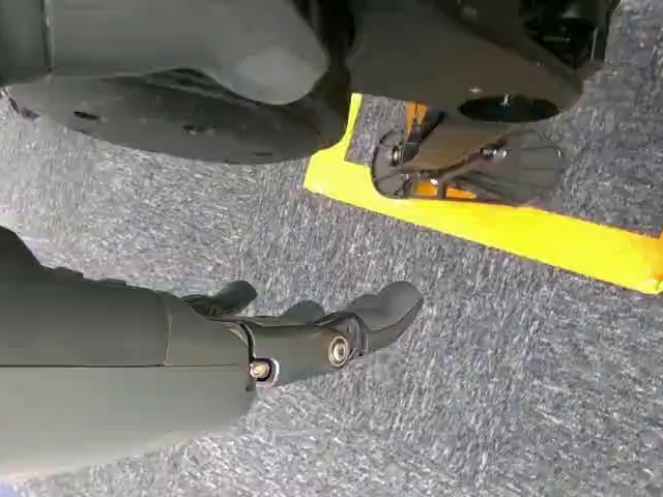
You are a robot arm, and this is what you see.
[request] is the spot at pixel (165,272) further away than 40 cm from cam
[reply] yes
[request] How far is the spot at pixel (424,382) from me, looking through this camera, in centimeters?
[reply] ~62.5 cm
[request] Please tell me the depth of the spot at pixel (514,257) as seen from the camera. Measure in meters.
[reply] ~0.574 m
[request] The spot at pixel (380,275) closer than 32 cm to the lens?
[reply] no
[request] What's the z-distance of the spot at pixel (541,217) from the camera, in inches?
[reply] ~22.1 in
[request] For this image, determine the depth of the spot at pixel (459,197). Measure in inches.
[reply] ~23.8 in
